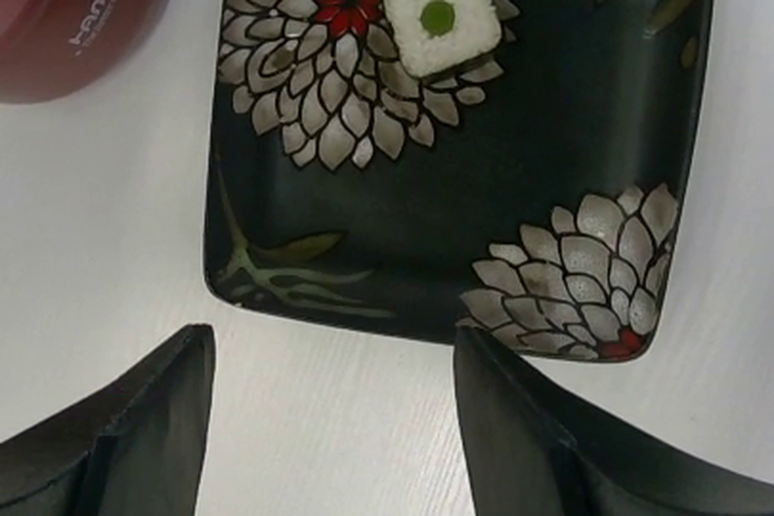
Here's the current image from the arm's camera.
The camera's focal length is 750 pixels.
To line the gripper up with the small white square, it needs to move 1.6 inches right.
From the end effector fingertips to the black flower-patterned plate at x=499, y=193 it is 7.2 inches.
